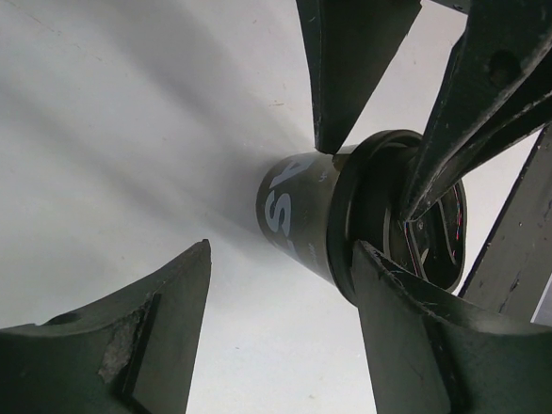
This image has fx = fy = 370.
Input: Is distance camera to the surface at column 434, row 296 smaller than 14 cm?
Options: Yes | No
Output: Yes
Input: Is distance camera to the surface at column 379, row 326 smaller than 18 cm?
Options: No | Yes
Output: Yes
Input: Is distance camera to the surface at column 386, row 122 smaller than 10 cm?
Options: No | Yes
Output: No
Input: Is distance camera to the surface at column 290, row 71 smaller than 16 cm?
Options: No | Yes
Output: No
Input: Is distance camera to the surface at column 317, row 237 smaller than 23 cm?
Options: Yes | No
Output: Yes
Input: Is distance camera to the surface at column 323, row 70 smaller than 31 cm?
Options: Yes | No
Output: Yes
